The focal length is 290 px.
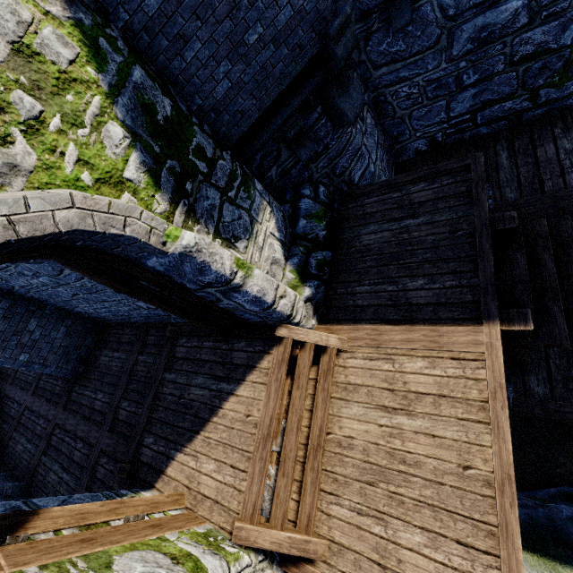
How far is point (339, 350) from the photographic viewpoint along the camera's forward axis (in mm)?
4426

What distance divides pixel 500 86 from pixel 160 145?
22.7 feet

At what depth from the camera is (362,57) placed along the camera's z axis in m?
5.89

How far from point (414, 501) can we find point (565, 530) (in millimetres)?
3450

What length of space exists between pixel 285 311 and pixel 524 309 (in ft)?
9.61

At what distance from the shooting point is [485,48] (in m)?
5.38

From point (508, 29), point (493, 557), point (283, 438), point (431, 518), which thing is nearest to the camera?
point (493, 557)

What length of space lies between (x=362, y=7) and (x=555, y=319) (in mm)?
6007

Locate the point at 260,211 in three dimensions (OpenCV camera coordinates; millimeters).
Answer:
(-383, -1122, 4301)

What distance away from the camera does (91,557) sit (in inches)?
105

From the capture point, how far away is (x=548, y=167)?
5793 millimetres

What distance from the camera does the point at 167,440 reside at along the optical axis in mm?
4887

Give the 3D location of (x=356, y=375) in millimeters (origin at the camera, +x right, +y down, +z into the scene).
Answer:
(1007, 1277, 4105)

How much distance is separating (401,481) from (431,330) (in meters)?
1.82

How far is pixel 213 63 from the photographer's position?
341cm

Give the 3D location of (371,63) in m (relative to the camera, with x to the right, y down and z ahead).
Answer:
(1.76, -4.64, 5.95)

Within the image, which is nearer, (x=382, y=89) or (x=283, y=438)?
(x=283, y=438)

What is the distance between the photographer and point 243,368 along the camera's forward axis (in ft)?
15.2

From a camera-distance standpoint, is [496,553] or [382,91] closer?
[496,553]

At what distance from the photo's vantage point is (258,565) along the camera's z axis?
3.40 metres

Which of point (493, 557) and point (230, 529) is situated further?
point (230, 529)

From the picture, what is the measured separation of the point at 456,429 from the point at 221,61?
16.7 feet

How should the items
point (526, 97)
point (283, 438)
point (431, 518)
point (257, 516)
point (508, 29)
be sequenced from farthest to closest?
point (526, 97)
point (508, 29)
point (283, 438)
point (257, 516)
point (431, 518)
